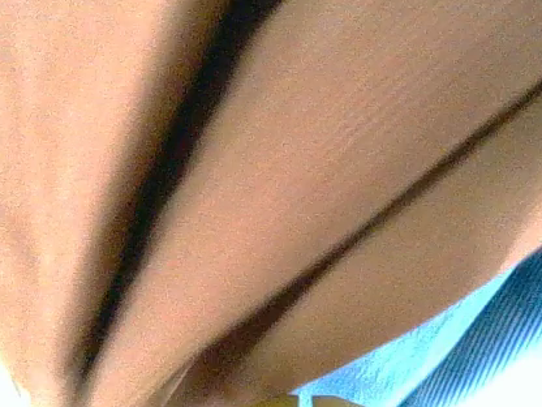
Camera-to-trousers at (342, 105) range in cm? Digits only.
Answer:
7.5
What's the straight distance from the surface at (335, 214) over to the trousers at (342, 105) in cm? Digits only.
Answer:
1.7
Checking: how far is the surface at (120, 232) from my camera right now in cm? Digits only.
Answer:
11.0
